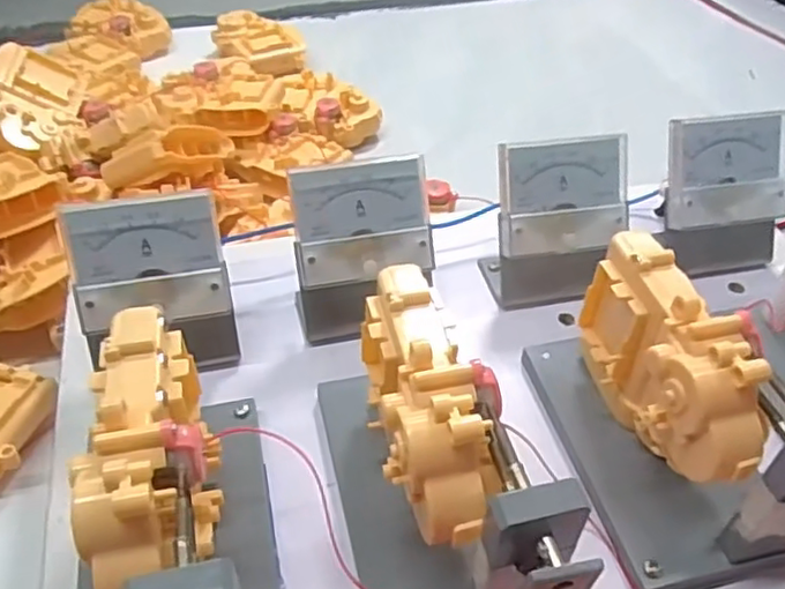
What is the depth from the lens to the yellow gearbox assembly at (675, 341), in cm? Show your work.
Edges: (589, 284), (763, 452)
Real span across the view ≈ 9.3 cm
Span in the image = √((763 − 589)² + (452 − 284)²) = 242 px
Focal length ≈ 710 px
Depth = focal length × real span / span in the image = 710 × 9.3 / 242 = 27.3 cm
